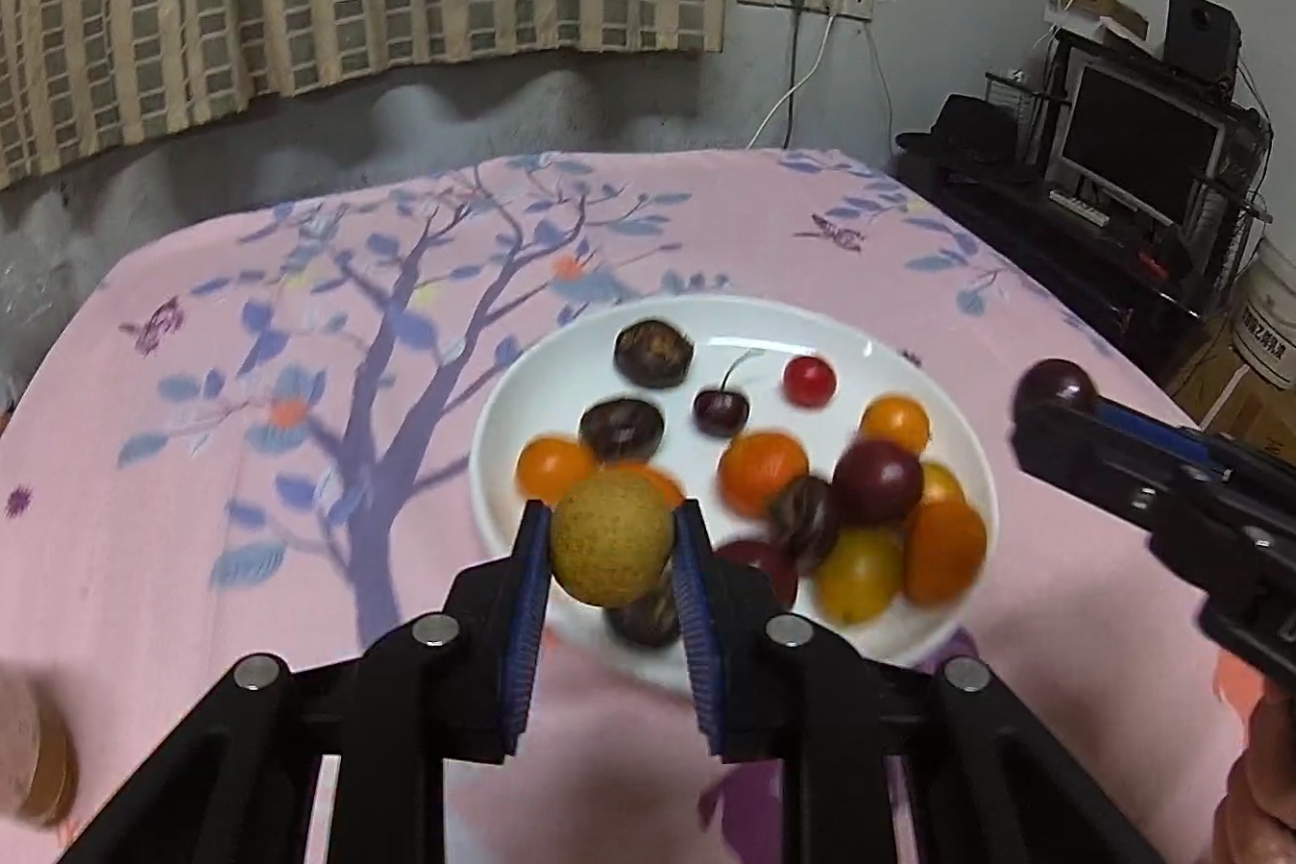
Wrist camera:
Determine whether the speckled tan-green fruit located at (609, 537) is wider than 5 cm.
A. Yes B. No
B
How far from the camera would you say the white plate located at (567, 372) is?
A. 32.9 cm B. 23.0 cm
A
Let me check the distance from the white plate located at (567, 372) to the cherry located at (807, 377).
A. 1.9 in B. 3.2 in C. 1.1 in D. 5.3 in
D
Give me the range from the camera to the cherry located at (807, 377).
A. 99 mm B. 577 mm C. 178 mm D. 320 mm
D
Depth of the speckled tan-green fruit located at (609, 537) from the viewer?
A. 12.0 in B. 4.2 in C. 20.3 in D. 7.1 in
B
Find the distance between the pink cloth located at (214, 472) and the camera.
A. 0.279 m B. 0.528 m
A
